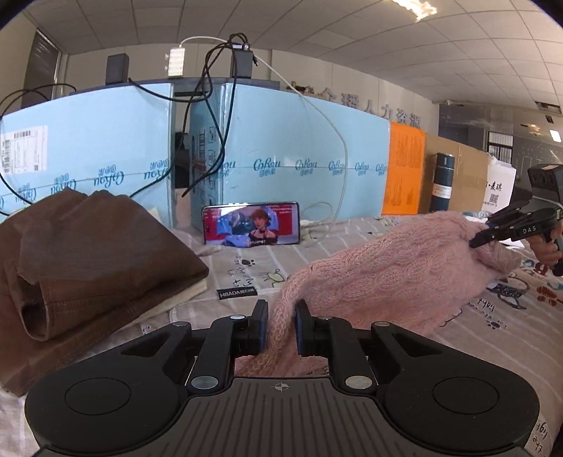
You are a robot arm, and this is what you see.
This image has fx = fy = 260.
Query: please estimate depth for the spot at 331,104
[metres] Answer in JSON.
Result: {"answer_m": 0.464}
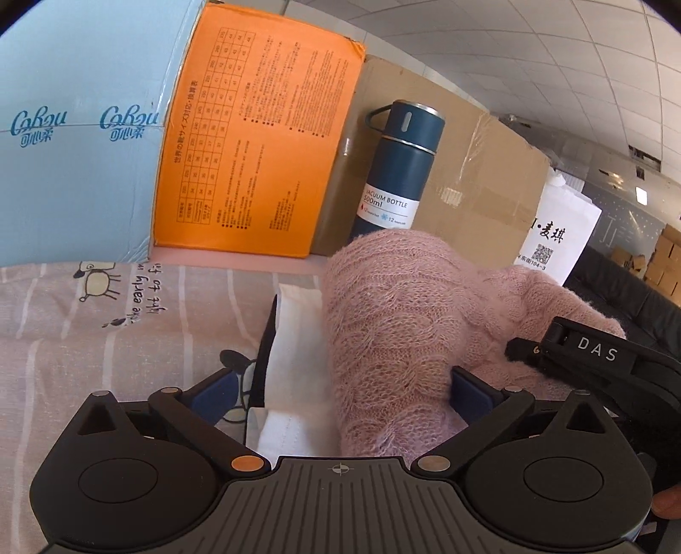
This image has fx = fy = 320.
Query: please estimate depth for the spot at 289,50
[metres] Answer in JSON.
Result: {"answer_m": 0.260}
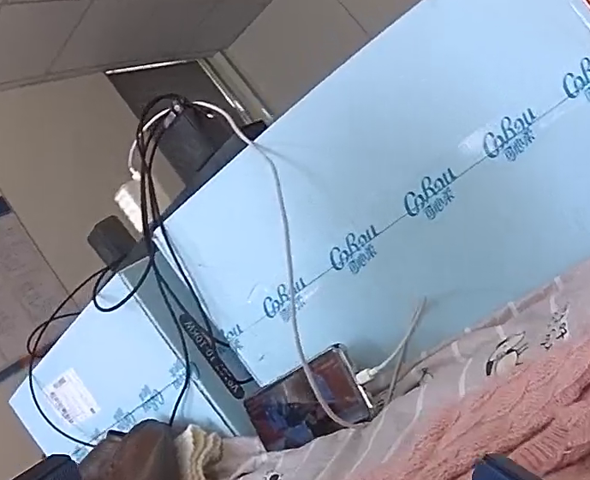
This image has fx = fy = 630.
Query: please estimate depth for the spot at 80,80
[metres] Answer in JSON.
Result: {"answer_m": 3.609}
